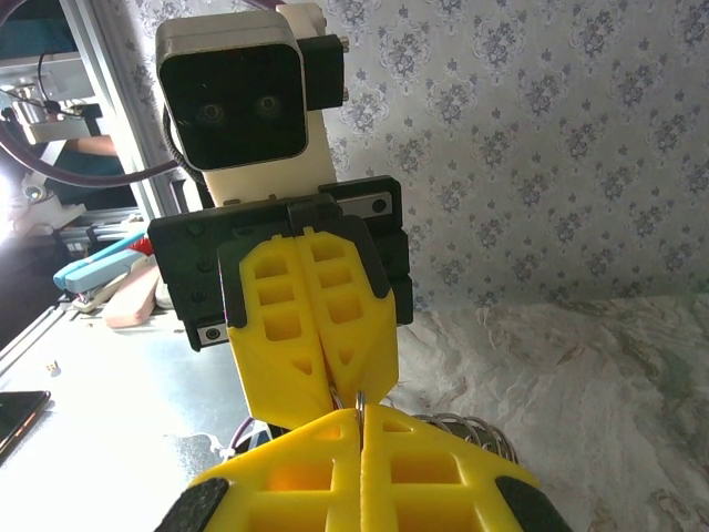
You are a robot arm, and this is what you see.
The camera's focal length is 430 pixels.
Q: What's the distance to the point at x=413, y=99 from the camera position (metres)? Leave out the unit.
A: 0.568
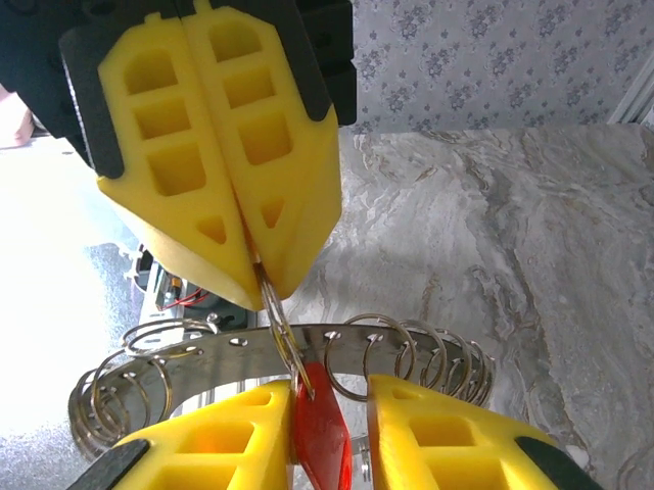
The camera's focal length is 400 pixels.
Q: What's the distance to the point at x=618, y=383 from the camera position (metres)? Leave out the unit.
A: 0.410
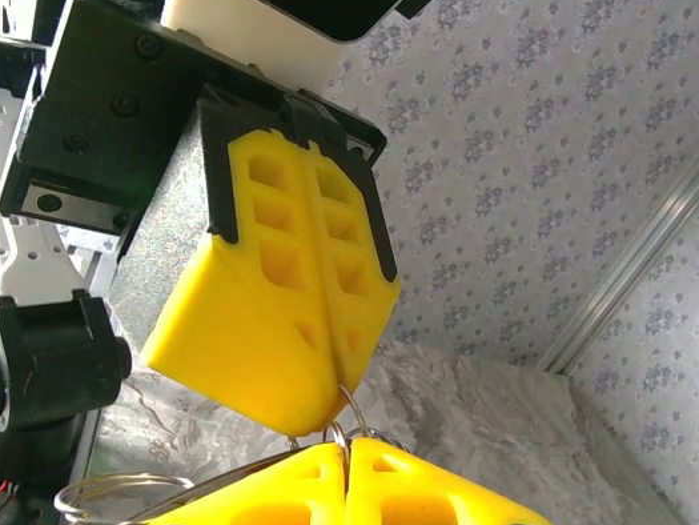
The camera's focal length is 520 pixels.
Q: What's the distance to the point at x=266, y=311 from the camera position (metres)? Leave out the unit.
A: 0.094
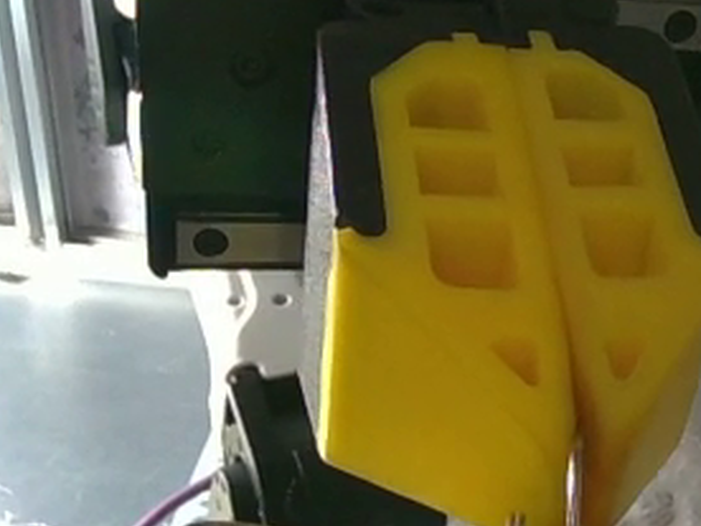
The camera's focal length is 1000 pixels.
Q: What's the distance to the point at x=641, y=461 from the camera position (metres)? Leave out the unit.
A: 0.108
